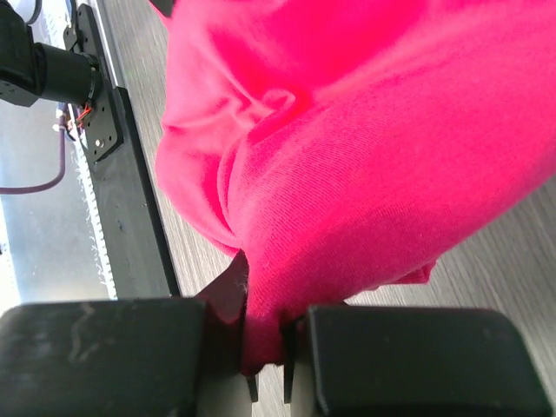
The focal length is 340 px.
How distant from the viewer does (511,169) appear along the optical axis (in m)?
0.10

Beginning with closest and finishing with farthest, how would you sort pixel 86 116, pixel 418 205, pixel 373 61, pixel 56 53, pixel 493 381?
pixel 493 381 < pixel 418 205 < pixel 373 61 < pixel 56 53 < pixel 86 116

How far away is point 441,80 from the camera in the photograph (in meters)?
0.11

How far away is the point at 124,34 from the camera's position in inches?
15.80

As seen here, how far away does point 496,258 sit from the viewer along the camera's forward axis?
0.20 meters

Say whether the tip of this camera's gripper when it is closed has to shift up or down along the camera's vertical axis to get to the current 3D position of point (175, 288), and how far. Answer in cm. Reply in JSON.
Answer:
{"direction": "down", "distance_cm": 7.0}

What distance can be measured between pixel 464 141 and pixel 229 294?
81 mm

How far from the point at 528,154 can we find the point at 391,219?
0.162 feet

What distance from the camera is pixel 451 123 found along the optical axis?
10.3cm

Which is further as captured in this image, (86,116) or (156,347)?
(86,116)

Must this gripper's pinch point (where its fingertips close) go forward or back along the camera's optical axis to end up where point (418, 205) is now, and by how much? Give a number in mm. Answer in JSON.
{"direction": "back", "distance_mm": 54}

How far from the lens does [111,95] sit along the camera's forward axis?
0.42 metres

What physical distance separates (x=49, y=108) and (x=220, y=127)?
499mm

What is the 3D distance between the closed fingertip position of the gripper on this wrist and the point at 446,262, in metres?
0.12

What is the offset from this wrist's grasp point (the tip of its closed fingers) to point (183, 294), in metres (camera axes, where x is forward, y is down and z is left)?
(0.213, 0.075, 0.099)

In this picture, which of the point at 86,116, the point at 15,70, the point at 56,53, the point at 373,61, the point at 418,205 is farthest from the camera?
the point at 86,116

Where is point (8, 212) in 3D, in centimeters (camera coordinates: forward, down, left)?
(65.3, 0.8, 52.6)

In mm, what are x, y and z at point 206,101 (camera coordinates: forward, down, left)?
(172, -54, 37)

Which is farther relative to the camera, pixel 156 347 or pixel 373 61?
pixel 373 61

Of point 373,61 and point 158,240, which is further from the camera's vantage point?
point 158,240

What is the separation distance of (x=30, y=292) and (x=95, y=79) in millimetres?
426

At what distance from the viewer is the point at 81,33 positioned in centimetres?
43.8

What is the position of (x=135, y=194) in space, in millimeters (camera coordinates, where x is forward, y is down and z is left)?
(402, -17, 171)

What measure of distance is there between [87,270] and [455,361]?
1.760 ft

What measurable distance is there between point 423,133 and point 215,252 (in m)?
0.26

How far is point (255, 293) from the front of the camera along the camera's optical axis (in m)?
0.08

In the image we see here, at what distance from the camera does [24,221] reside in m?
0.60
